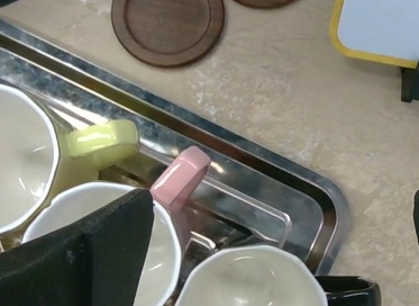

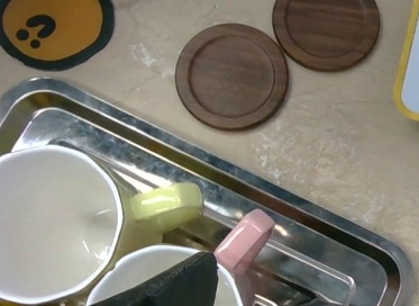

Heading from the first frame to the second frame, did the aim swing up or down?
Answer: Up.
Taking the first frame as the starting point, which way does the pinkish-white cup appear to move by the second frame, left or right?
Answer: Right.
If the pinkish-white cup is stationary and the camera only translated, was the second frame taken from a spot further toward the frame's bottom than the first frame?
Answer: No.
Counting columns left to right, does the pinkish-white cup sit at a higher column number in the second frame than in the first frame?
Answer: Yes.
